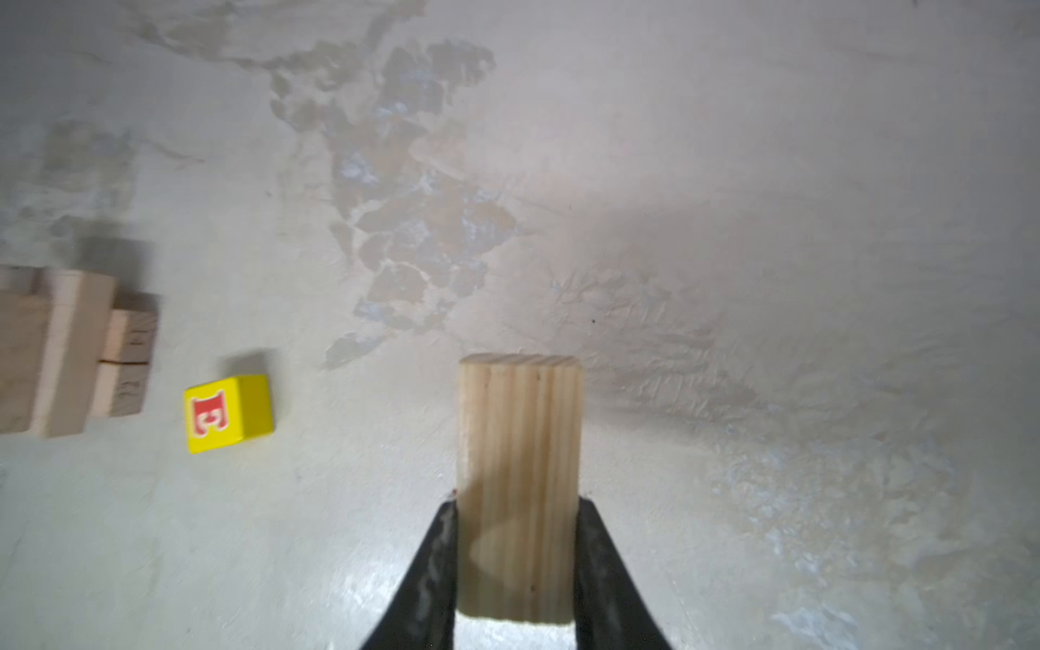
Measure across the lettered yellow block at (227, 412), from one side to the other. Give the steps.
Real size ≈ 2.8 cm
Opposite edges: (220, 381), (235, 443)
Apparent size = √((235 − 220)² + (443 − 381)²) = 64 px
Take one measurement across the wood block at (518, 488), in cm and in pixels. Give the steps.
Real size ≈ 2.8 cm
Opposite edges: (457, 486), (577, 490)
Apparent size = √((577 − 457)² + (490 − 486)²) = 120 px
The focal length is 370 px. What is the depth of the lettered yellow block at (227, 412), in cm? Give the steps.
Depth = focal length × real size / apparent size = 370 × 2.8 / 64 = 16.2 cm
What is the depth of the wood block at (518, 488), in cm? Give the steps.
Depth = focal length × real size / apparent size = 370 × 2.8 / 120 = 8.6 cm
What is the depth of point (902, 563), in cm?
14.5
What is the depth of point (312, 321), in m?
0.190
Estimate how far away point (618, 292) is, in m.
0.171
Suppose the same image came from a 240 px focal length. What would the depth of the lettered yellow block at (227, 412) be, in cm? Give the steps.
Depth = focal length × real size / apparent size = 240 × 2.8 / 64 = 10.5 cm
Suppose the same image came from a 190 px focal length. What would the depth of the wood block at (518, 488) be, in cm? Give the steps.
Depth = focal length × real size / apparent size = 190 × 2.8 / 120 = 4.4 cm
